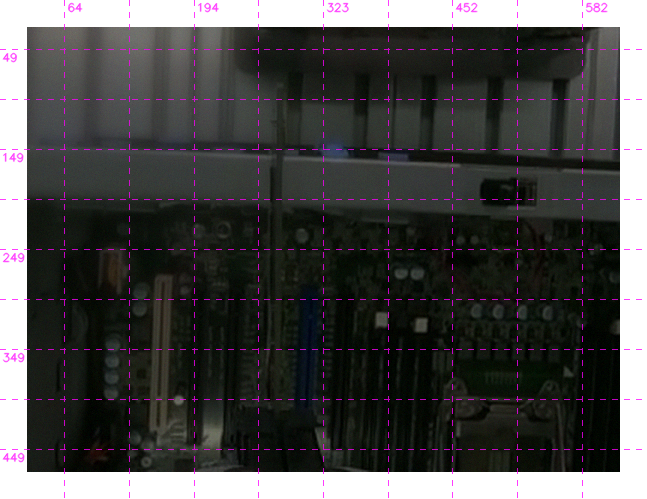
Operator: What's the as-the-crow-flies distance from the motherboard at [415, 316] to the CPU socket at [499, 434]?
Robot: 9 cm
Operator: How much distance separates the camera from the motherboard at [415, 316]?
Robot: 38 cm
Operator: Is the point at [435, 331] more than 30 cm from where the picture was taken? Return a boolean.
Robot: true
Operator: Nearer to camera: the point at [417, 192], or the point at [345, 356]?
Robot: the point at [417, 192]
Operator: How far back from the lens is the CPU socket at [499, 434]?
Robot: 39 cm
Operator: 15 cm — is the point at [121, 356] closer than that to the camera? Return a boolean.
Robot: false
